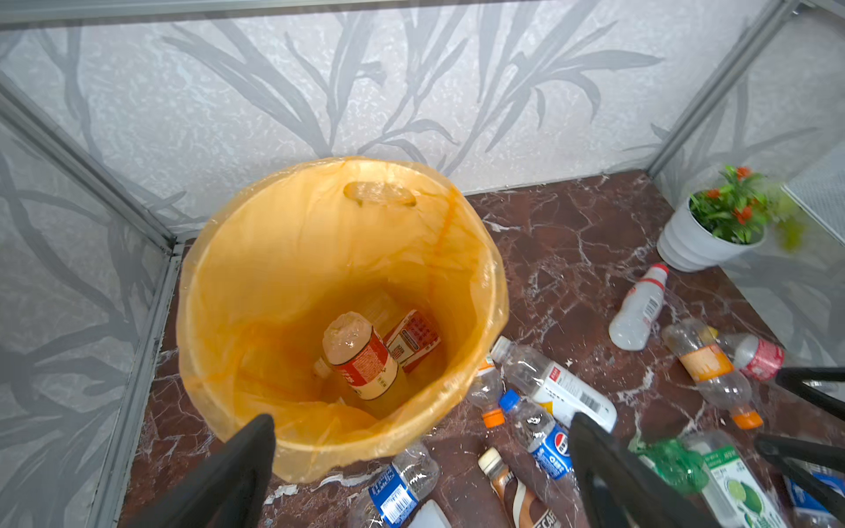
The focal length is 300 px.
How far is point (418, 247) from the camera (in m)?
0.401
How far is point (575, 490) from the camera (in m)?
0.429
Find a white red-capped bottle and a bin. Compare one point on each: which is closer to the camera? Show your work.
White red-capped bottle: pixel (629, 331), depth: about 49.3 cm
Bin: pixel (339, 228), depth: about 39.0 cm
Compare the depths: 39.0 < 49.3
Closer: bin
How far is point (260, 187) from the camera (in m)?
0.295
